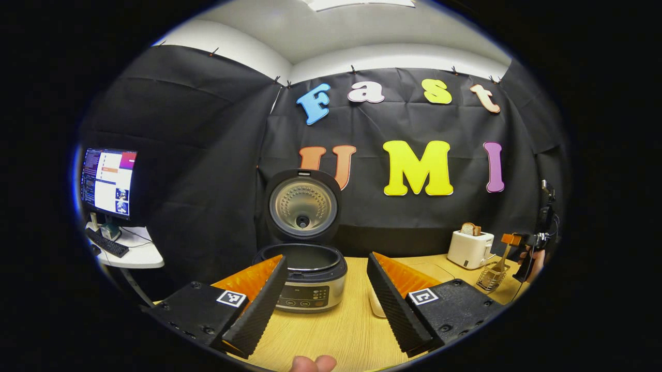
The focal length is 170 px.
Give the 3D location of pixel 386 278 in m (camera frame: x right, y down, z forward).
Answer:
(0.040, 0.074, 0.096)

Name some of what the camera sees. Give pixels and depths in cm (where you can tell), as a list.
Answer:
- rice cooker (305, 277): 25.8 cm
- wooden bench (331, 330)

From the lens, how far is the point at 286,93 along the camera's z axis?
1.056m

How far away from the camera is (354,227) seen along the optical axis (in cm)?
73.9

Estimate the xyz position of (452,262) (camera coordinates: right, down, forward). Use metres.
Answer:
(0.537, 0.372, 0.499)

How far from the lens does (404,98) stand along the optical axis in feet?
2.347

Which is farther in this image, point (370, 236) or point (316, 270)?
point (370, 236)

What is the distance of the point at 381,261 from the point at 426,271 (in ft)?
1.875

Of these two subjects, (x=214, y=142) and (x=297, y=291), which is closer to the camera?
(x=297, y=291)

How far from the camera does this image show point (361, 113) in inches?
32.29

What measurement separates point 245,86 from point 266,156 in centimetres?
60.1

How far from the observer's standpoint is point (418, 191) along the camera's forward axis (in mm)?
657

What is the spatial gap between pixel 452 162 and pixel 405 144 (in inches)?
9.89

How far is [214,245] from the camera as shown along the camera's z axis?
27.37 inches

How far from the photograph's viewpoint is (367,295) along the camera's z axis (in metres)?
0.373

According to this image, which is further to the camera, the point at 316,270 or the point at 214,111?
the point at 214,111

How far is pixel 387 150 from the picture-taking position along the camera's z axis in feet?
2.395

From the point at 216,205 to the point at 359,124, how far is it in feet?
3.040
